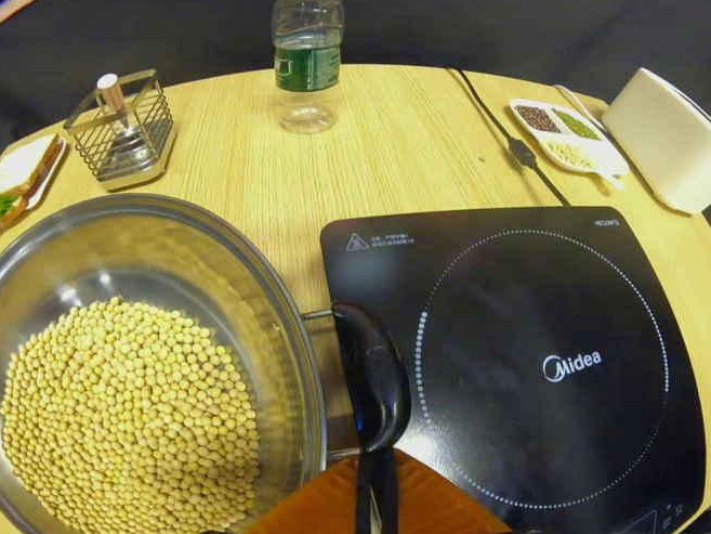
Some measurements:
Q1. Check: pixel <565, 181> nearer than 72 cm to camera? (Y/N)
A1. Y.

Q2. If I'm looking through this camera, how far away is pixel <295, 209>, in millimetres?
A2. Around 275 mm.

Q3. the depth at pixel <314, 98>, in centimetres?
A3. Around 30.5 cm.

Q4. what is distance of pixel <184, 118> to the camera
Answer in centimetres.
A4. Around 35.0 cm.

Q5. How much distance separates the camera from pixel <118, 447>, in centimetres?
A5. Around 15.4 cm.

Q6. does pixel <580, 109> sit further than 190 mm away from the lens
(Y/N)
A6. Y.

